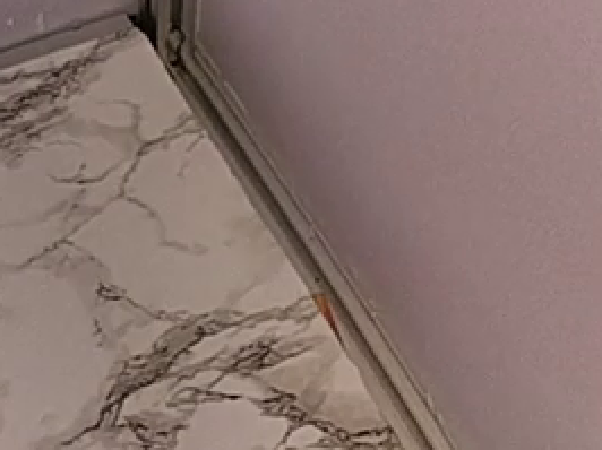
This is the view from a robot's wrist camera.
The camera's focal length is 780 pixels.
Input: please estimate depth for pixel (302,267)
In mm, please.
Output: 409
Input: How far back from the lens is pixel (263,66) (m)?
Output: 0.436
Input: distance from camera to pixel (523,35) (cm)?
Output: 26.1
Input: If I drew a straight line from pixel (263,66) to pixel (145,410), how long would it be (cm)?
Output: 20.2
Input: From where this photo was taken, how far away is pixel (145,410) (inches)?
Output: 13.7
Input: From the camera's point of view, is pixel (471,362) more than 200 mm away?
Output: yes
